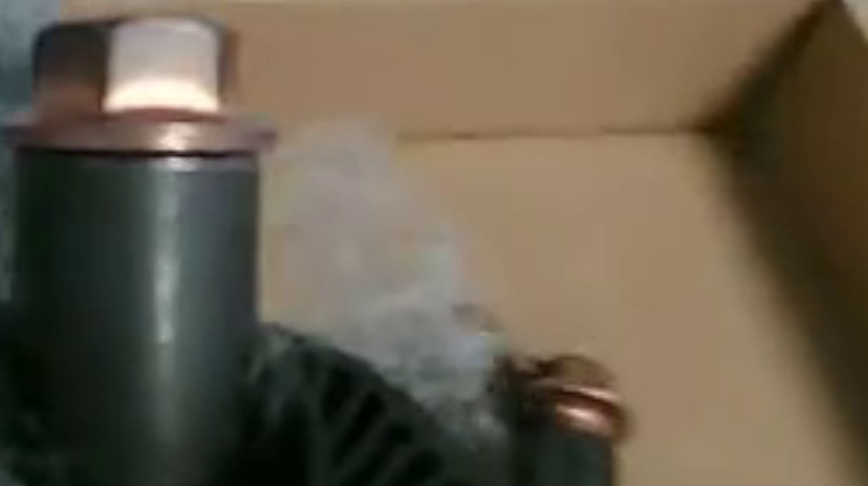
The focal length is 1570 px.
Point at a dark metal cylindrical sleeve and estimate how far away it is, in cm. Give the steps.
Pixel: (138, 246)
Endpoints: (33, 402), (243, 402)
Size in the image = 243 − 33 = 210 px
Actual size ≈ 1.5 cm
Depth = focal length × actual size ÷ size in the image = 1570 × 1.5 ÷ 210 = 11.2 cm
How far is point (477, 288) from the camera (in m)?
0.302
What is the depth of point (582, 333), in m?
0.298
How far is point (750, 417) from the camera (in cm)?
29.0
